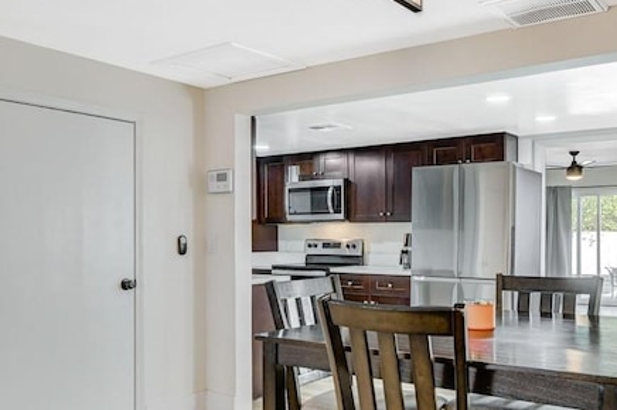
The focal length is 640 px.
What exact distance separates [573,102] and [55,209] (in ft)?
11.5

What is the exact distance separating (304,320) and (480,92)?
7.54 feet

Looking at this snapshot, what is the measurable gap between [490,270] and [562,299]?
2459 mm

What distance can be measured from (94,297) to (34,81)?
3.97 ft

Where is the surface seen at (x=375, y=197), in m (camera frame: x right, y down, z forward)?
(0.70, -0.08, 6.63)

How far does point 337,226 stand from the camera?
24.3ft

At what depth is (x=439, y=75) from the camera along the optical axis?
3255 mm

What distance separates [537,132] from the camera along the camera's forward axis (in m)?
5.78

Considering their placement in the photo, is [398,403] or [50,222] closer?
[398,403]

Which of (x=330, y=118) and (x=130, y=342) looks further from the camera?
(x=330, y=118)

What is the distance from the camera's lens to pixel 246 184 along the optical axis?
4.22 m

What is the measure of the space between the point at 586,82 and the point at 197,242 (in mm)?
2698

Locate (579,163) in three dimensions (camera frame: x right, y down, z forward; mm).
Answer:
(3533, -544, 8177)

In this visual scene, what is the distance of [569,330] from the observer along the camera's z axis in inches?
89.1

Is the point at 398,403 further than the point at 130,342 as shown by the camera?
No

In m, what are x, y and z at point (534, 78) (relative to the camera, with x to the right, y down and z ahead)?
(1.38, -0.77, 3.88)

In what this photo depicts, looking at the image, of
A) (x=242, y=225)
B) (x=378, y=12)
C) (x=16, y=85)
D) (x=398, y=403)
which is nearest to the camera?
(x=398, y=403)

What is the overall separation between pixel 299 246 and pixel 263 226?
19.4 inches

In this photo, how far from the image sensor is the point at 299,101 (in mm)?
3835

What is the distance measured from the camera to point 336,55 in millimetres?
3531

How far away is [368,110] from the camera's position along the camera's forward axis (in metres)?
4.87

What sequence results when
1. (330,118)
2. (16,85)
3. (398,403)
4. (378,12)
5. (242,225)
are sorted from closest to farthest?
(398,403) < (378,12) < (16,85) < (242,225) < (330,118)

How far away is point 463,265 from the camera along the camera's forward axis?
17.3 ft
